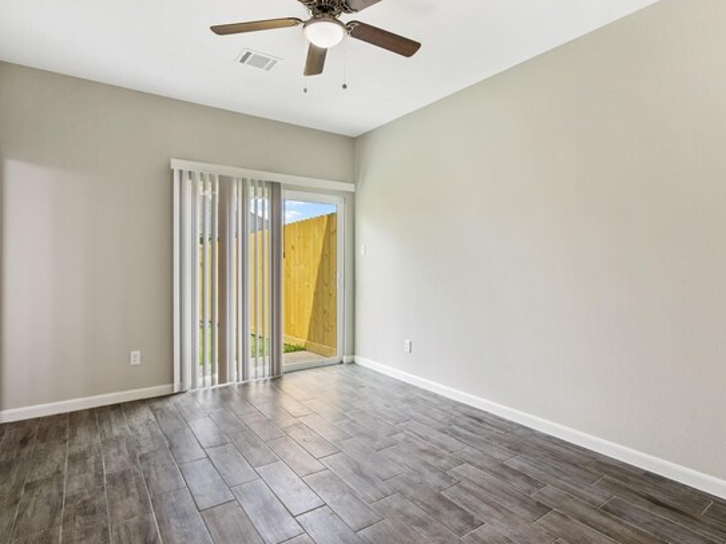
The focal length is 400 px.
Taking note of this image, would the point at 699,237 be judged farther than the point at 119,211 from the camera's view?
No

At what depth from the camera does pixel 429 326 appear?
3920 millimetres

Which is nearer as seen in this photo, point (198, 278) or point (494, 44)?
point (494, 44)

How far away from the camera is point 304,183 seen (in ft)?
14.7

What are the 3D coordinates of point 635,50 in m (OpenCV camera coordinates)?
(1.64, -1.34, 2.51)

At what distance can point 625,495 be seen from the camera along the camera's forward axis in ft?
7.17

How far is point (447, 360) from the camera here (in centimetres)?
375

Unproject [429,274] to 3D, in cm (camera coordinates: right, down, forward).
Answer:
(64, 3, 392)

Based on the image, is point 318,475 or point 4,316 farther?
point 4,316

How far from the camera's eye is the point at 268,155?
4287 mm

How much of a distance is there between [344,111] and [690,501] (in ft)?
12.9

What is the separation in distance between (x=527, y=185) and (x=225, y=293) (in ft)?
9.41

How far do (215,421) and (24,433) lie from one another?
1.31 metres

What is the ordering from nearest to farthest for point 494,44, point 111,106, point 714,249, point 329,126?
1. point 714,249
2. point 494,44
3. point 111,106
4. point 329,126

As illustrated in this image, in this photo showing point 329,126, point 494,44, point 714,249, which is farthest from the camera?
point 329,126

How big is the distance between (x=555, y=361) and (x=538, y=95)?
194 centimetres

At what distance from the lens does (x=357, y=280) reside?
4.89 m

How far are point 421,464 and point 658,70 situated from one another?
2723mm

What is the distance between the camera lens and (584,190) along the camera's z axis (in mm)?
2767

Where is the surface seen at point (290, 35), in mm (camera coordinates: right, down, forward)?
(-494, -1607, 2750)

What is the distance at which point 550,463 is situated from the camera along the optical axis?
8.30ft

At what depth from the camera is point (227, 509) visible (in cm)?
199

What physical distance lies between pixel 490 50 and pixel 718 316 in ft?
7.20
